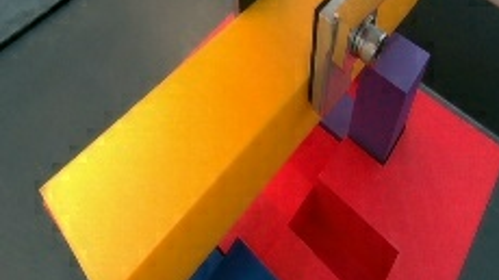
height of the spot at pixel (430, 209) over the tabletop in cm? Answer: 5.4
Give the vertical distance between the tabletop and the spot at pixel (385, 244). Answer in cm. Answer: 5.0
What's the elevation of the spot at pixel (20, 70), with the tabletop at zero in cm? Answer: 0.0
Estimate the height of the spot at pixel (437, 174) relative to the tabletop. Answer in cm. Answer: 5.4
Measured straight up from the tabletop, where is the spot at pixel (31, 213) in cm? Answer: 0.0
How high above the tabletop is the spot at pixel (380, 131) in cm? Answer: 7.6
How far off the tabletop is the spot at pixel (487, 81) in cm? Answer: 3.5
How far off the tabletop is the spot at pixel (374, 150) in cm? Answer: 5.9
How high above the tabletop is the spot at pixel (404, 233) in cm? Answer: 5.4
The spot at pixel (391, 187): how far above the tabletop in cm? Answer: 5.4
